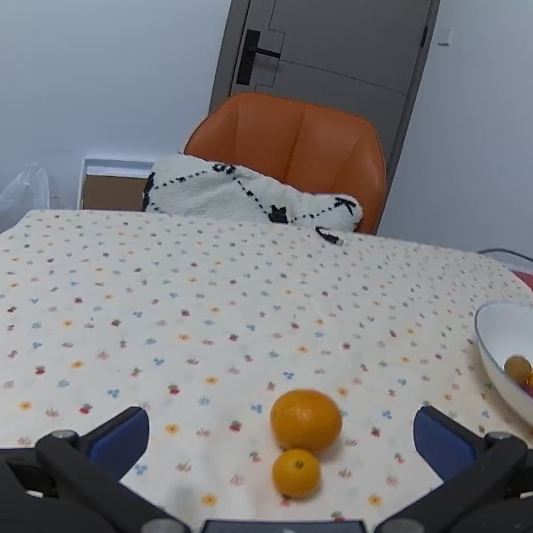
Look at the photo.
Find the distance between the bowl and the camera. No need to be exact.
36cm, roughly.
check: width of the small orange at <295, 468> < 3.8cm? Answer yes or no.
yes
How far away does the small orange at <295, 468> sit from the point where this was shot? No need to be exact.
About 19cm.
